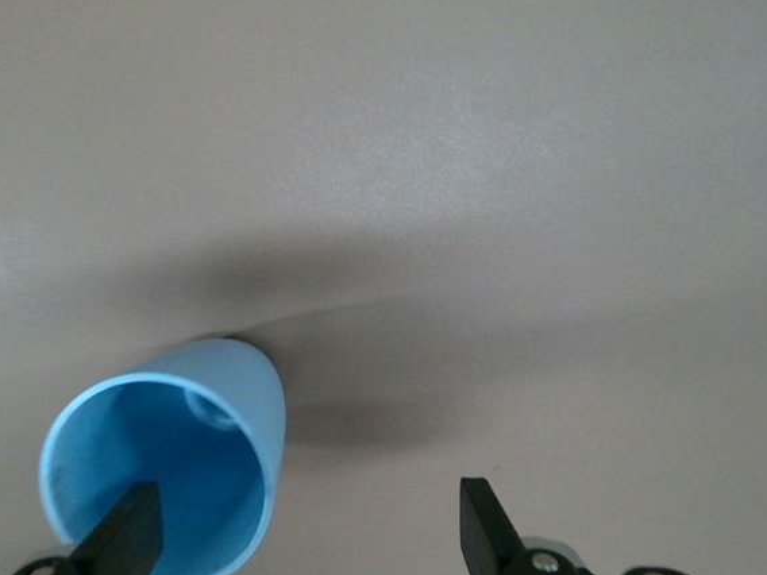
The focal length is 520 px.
<question>is the cup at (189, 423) more right than the gripper fingers
(Y/N)</question>
<answer>N</answer>
<question>How far past the fingertips, in the pointing direction, is the cup?</question>
<answer>Approx. 0.101m.</answer>
